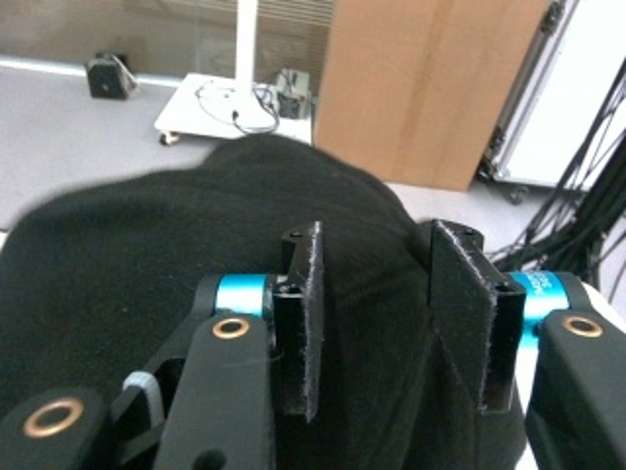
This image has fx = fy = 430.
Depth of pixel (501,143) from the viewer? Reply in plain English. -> Estimated at 5.9 feet.
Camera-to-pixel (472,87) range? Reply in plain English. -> It's 5.3 feet away.
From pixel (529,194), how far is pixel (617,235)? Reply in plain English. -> Around 1.5 feet.
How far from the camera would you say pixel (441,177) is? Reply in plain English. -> 6.1 feet, roughly.
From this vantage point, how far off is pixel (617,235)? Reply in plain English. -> Its depth is about 6.2 feet.
